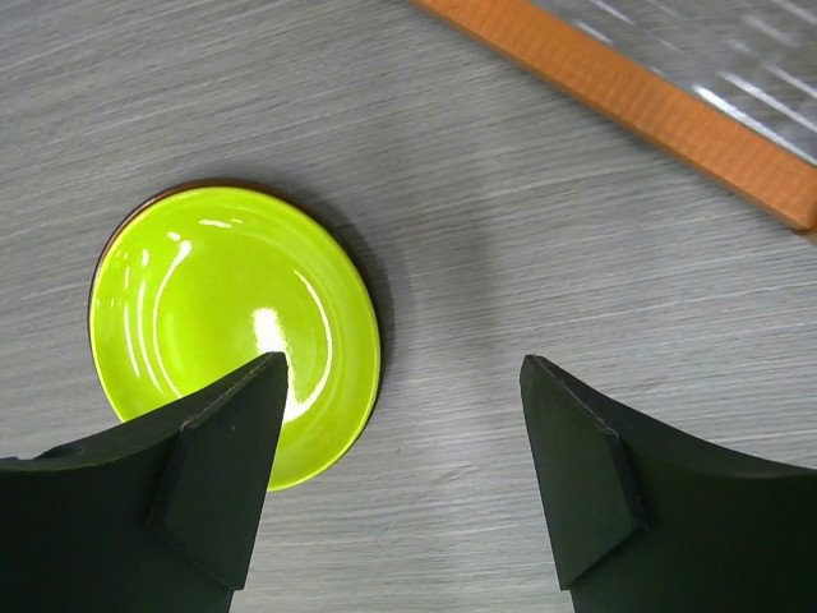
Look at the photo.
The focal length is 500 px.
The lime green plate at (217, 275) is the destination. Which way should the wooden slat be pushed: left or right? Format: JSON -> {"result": "left"}
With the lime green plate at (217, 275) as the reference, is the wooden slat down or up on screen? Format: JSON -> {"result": "up"}
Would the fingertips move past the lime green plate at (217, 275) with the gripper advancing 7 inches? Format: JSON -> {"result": true}
